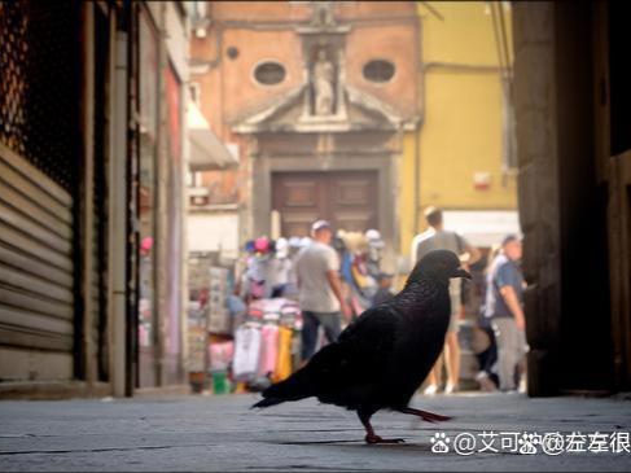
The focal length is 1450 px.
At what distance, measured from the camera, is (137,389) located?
1257 centimetres

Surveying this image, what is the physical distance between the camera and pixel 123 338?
11402 millimetres

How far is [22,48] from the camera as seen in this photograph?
8.99 meters

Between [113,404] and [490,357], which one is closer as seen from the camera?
[113,404]

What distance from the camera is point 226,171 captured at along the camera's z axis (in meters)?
28.1

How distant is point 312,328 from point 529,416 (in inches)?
309

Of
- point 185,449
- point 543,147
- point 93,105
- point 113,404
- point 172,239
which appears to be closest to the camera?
point 185,449

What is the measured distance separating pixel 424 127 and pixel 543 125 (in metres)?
18.7

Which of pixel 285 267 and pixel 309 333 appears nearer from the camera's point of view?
pixel 309 333

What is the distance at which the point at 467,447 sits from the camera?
3374 millimetres

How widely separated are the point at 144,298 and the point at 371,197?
14.2 meters

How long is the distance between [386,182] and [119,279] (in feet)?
55.0

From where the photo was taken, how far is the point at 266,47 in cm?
2813

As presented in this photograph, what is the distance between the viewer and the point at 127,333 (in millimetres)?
11458

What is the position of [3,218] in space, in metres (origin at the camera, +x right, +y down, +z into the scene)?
(-1.77, -0.10, 8.17)

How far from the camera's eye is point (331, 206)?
28.1m

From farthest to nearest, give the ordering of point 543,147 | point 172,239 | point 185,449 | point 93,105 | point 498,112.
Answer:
point 498,112
point 172,239
point 93,105
point 543,147
point 185,449

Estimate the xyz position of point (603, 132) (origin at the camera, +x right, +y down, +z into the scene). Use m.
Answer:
(1.73, -0.62, 8.76)

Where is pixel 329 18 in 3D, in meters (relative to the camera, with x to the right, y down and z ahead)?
(0.28, -4.21, 28.09)

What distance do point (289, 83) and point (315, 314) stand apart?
15284 mm

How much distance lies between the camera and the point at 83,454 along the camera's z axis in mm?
3203

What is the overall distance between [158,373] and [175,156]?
10.4ft

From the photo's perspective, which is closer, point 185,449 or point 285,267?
point 185,449
